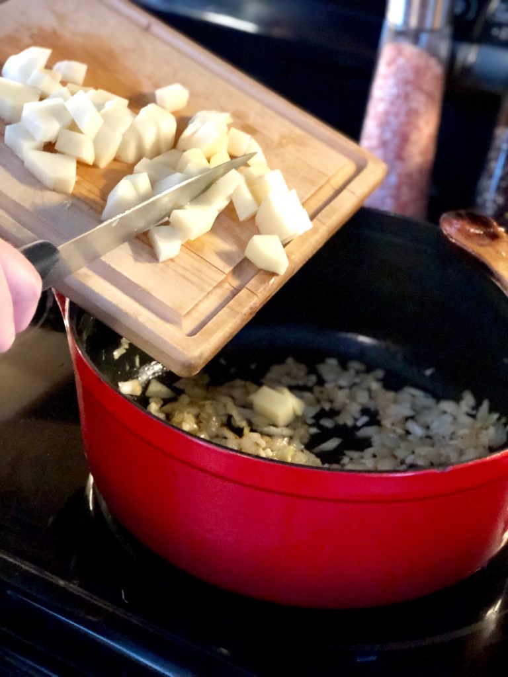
* **width of the diced potato cube at [282, 216] in scene:** 2.6 centimeters.
* **the potato cube in pot at [273, 405] real-world length:** 2.9 centimeters.
* **the knife handle at [41, 256] vs the potato cube in pot at [273, 405] nearer:** The knife handle.
* **estimated depth of the chef's knife:** 62.4 centimeters.
